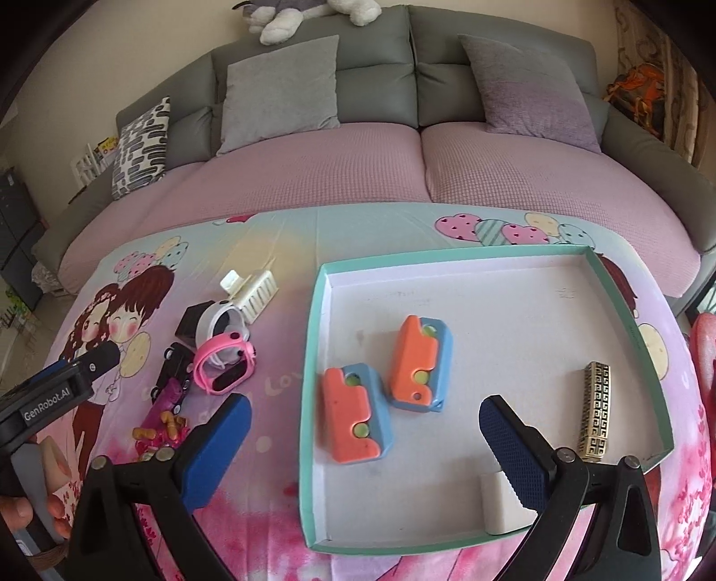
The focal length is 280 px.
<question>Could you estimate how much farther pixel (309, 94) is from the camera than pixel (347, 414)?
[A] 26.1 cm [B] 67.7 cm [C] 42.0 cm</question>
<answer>C</answer>
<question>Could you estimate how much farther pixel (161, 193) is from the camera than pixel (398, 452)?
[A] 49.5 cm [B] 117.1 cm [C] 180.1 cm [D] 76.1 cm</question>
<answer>A</answer>
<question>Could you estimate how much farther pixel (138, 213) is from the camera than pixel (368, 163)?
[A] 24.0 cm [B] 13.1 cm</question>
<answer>B</answer>
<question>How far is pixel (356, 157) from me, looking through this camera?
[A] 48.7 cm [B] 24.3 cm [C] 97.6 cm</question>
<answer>A</answer>
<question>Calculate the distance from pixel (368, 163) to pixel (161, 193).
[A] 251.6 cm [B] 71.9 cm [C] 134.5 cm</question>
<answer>B</answer>
